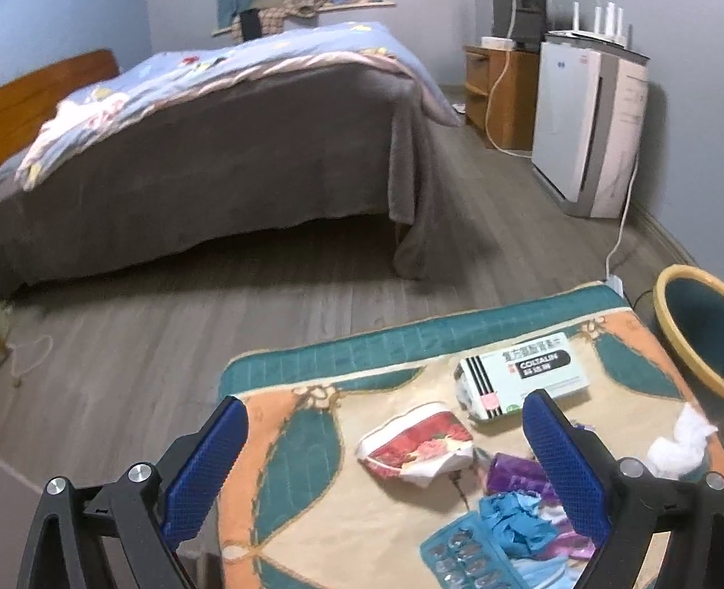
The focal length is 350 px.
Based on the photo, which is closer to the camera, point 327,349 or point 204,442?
point 204,442

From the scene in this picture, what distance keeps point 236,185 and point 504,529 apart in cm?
78.6

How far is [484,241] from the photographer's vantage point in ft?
2.97

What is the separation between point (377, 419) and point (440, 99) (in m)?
0.68

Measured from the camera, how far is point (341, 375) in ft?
1.14

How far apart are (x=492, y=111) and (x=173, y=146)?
1.33 meters

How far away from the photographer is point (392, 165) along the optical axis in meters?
0.66

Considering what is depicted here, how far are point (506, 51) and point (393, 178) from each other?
1.09 metres

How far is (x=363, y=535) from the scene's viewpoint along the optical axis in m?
0.23

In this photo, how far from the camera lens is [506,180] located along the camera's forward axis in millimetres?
1195

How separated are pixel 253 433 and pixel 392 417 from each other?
0.14 m

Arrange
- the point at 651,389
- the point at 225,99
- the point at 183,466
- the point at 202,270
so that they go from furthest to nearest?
1. the point at 202,270
2. the point at 225,99
3. the point at 651,389
4. the point at 183,466

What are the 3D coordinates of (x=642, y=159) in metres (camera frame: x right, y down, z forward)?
(0.922, -0.462, 0.809)

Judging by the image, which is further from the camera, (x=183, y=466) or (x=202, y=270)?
(x=202, y=270)

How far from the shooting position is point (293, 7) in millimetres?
2167

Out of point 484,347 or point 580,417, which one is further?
point 484,347

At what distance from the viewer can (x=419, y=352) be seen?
35.8 centimetres

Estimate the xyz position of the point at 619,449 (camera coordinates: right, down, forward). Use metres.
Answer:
(0.246, 0.151, 0.243)

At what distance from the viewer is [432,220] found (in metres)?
0.84

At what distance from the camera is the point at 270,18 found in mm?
2233

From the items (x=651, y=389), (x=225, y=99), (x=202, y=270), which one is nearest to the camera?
(x=651, y=389)

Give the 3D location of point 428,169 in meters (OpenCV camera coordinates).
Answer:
(0.139, -0.264, 0.694)

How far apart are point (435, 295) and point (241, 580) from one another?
2.185 feet
